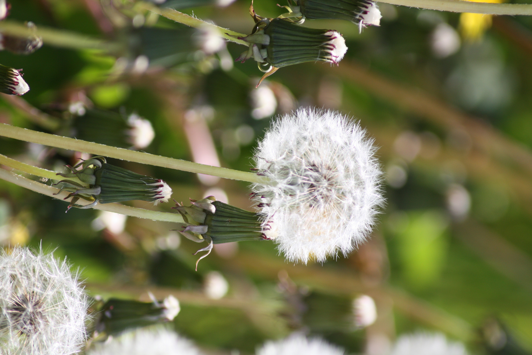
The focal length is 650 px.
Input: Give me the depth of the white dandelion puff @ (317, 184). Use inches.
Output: 7.3 inches
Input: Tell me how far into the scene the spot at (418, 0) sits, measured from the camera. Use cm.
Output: 17.8 centimetres
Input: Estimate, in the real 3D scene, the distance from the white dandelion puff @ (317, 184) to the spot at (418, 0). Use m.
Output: 0.058 metres
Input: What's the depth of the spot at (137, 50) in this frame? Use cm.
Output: 24.0 centimetres
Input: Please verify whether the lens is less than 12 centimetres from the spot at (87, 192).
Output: No
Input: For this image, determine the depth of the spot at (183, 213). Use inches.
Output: 7.2 inches
